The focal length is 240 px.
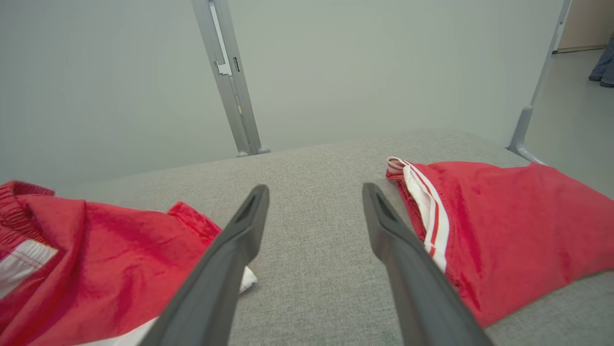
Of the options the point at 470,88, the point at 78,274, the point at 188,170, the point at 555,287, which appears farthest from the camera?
the point at 470,88

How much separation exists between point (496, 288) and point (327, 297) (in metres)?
0.120

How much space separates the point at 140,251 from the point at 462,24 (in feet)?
2.870

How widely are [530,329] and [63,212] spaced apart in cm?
39.3

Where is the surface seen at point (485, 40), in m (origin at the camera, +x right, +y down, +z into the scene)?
(0.524, -0.386, 0.670)

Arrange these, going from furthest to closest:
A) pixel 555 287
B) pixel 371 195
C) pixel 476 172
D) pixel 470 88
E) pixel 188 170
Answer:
pixel 470 88 > pixel 188 170 > pixel 476 172 > pixel 555 287 > pixel 371 195

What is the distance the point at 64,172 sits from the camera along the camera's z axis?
2.282ft

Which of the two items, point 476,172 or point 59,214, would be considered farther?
point 476,172

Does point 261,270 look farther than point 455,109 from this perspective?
No

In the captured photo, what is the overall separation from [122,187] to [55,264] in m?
0.215

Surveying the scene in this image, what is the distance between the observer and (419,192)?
0.754 ft

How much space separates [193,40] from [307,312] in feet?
2.138

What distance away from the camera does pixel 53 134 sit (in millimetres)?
637

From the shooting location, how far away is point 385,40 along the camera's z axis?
63.6 cm

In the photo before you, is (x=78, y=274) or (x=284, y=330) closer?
(x=284, y=330)

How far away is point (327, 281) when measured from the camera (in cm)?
19.6

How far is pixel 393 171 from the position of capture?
28.9 cm

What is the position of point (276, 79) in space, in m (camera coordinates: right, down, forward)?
(-0.083, -0.257, 0.653)

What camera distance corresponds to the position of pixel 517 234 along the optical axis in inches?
7.41

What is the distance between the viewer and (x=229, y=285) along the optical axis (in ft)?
0.217

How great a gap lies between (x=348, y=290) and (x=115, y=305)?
18.3 cm

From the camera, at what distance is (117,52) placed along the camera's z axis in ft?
1.855

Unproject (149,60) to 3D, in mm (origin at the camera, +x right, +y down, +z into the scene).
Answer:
(-394, -281, 586)
